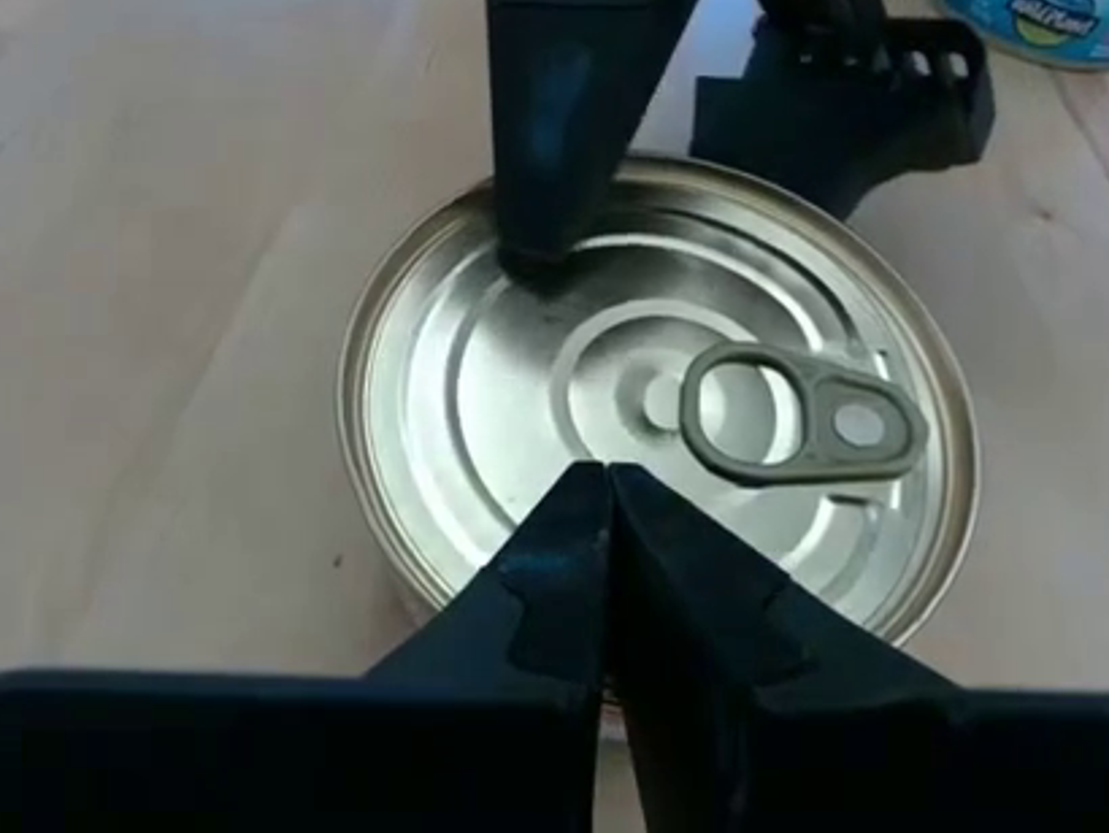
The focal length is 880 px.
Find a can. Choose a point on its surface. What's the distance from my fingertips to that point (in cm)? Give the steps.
Where the fingertips would meet: pixel (586, 508), depth ≈ 11.0 cm
Can: pixel (512, 382), depth ≈ 12.2 cm
Ahead = object depth - fingertip depth = 12.2 - 11.0 = 1.2 cm
Right of the fingertips ≈ -0.9 cm
Down from the fingertips ≈ -1.5 cm
Distance = √(ahead² + right² + down²) = √(1.2² + (-0.9)² + (-1.5)²) = 2.1 cm
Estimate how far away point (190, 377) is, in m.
0.150
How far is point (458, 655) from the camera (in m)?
0.061
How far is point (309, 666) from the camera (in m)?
0.122
